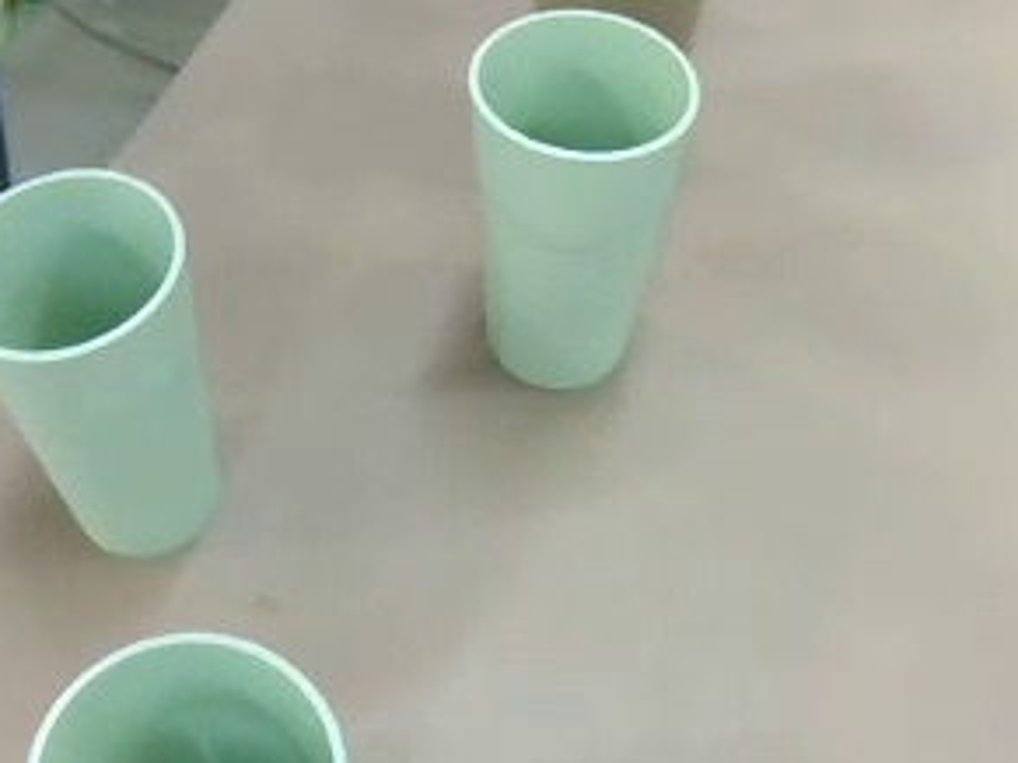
Input: What distance is the mint cup at (582, 99) from the camera at? Answer in cm. Digits only.
Output: 51.7
Input: Is the width of the mint cup at (582, 99) above 17cm? Answer yes or no.
Output: no
